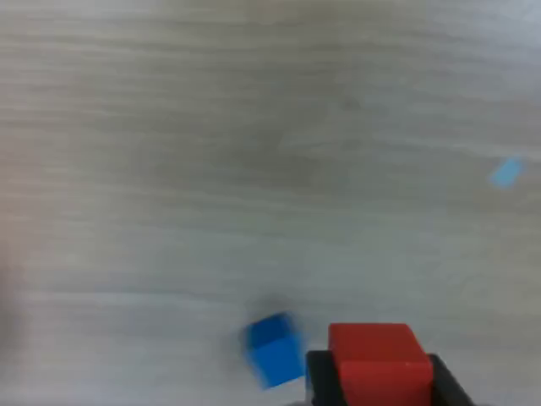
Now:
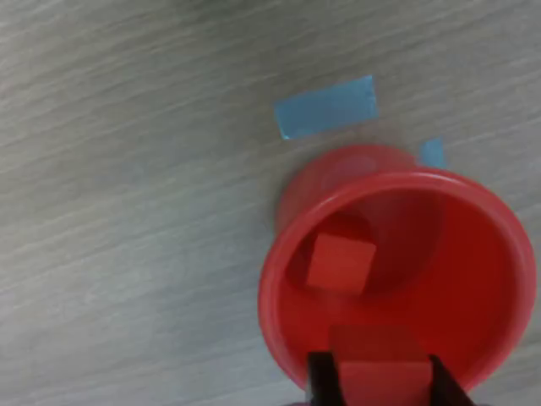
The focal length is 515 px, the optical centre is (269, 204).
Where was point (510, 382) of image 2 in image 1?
out of view
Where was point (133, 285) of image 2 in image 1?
out of view
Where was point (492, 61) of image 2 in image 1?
[41, 160]
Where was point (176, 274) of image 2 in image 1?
out of view
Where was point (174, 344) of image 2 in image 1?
out of view
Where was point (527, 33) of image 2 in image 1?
[74, 149]
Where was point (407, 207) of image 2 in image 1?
out of view
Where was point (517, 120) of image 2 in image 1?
[58, 217]
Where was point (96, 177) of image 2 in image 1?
out of view
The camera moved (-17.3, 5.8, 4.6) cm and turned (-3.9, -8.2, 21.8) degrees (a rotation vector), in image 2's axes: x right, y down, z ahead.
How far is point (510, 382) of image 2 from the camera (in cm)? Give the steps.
Same point in image 1: out of view, so can't triangulate
Depth ≈ 28.5 cm
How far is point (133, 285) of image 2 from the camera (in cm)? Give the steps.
Same point in image 1: out of view, so can't triangulate
Depth ≈ 25.7 cm
